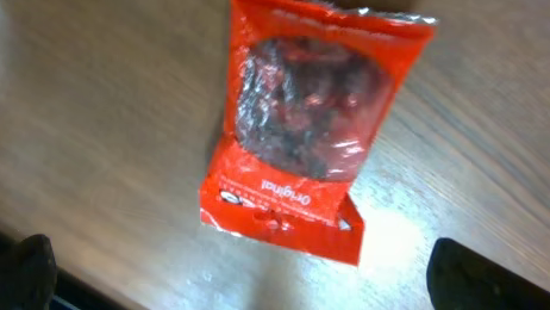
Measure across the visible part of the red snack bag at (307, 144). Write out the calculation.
Physical size ≈ 15.1 cm
Edges: (289, 246), (332, 6)
Apparent size = √((332 - 289)² + (246 - 6)²) = 244 px
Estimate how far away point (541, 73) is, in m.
0.220
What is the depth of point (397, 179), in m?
0.265
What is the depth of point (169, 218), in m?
0.321
